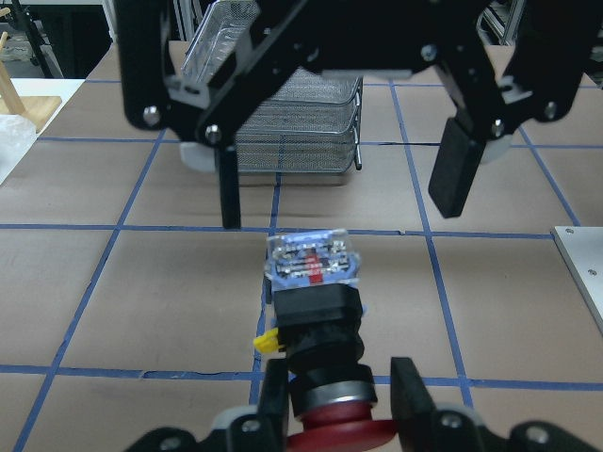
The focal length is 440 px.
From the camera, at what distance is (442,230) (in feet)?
2.234

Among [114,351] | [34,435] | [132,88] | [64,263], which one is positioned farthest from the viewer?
[64,263]

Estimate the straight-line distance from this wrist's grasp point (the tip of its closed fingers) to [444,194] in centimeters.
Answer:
9.1

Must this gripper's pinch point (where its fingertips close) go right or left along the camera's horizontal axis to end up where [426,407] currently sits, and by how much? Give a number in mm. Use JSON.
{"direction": "right", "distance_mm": 22}

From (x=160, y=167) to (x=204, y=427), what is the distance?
481 mm

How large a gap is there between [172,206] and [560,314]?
1.931 feet

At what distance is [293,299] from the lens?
0.165 metres

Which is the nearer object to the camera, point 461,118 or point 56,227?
point 461,118

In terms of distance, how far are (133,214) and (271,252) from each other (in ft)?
1.918

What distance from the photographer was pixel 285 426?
134 millimetres

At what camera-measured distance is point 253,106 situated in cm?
13.9

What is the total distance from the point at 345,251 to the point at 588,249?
615 mm

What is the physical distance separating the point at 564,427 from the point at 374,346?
0.219m

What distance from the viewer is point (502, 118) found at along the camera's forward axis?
0.497 ft

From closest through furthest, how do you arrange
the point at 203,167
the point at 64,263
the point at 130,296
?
the point at 203,167
the point at 130,296
the point at 64,263

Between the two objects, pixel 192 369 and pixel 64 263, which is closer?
pixel 192 369

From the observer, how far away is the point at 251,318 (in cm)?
56.4

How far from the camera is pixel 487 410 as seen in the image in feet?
1.583

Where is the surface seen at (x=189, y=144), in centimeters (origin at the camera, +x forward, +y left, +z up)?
(14.8, 3.9, 2.7)

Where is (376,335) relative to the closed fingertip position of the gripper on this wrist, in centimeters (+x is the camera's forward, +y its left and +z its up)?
(38.7, -7.7, -8.0)

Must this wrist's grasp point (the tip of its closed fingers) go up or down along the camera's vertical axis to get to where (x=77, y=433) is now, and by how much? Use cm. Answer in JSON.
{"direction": "down", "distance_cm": 16.3}

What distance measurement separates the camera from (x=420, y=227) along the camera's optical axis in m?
0.684

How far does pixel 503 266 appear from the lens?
0.629 m

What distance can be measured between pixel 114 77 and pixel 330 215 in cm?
67.5

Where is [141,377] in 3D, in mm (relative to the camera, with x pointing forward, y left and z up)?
(506, 190, -177)

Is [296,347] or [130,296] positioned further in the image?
[130,296]

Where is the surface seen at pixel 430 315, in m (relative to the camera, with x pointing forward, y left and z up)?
(0.570, -0.162, -0.119)
